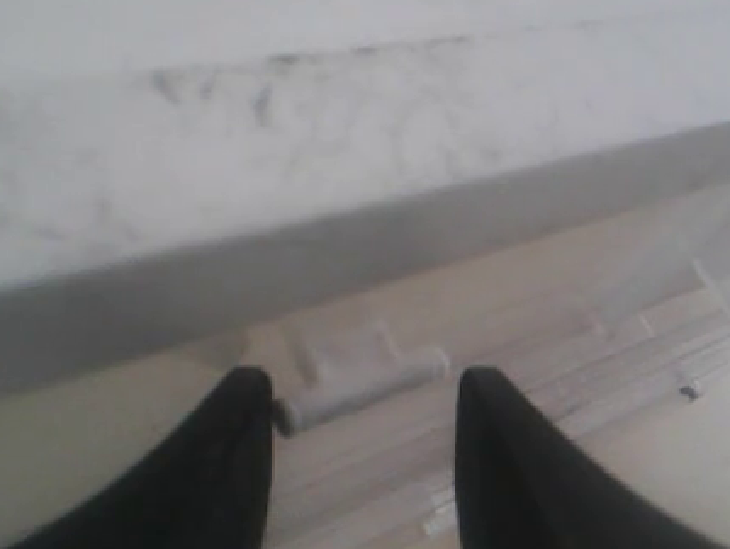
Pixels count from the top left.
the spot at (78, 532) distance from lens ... 7.3 cm
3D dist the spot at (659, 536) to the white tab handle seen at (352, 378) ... 5.6 cm
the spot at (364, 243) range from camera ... 8.0 cm
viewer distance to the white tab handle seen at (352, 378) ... 12.2 cm
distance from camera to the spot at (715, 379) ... 40.7 cm
